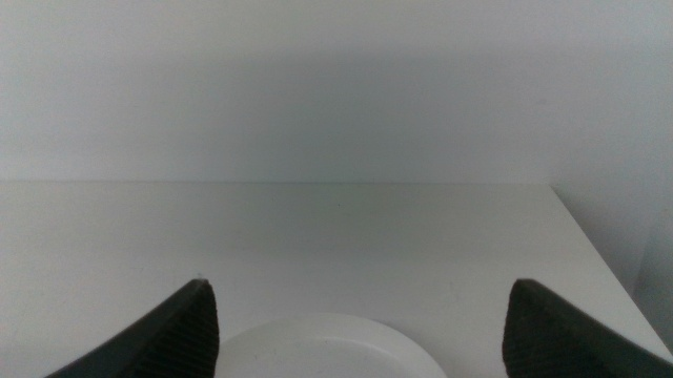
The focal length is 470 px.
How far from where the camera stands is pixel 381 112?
2.022 feet

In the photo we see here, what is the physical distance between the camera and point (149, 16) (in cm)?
59.4

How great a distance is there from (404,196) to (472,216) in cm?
9.4

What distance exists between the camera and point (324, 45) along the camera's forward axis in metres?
0.589

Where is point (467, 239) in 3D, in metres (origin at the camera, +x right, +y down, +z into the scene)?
(0.150, 0.053, 0.516)

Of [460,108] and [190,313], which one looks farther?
[460,108]

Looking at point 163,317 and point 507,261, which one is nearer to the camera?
point 163,317

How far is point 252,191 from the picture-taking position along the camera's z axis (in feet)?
2.128

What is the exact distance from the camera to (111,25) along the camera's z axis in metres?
0.604

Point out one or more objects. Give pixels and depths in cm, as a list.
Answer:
- white bowl (327, 352): 36.2 cm

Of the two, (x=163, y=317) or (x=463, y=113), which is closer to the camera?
(x=163, y=317)

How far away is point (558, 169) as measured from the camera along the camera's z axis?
0.625 meters

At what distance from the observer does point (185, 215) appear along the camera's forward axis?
591 mm

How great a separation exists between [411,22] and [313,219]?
264 mm

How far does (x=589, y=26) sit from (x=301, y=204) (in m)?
0.400

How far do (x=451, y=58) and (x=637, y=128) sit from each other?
249 mm

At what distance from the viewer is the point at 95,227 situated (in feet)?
1.862

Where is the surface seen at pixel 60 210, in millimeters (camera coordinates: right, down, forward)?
(-345, 25, 613)
